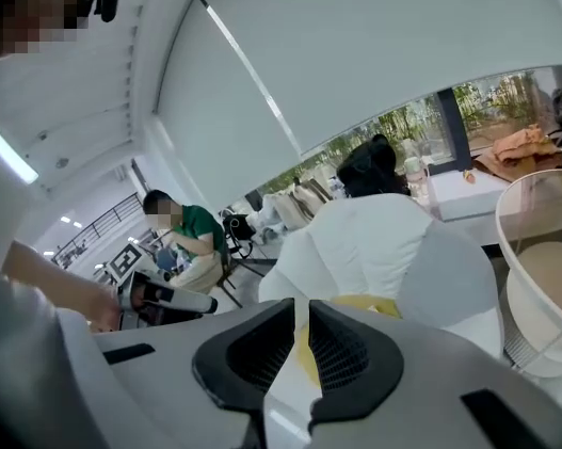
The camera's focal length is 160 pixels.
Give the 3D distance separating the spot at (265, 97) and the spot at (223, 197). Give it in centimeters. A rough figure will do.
127 centimeters
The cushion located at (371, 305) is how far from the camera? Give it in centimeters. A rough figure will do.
50 centimeters
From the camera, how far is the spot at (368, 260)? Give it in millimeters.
490 millimeters
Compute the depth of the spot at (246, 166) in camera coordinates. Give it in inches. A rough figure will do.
52 inches
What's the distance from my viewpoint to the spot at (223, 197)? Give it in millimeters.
1888 millimeters
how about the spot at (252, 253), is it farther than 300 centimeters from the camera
no
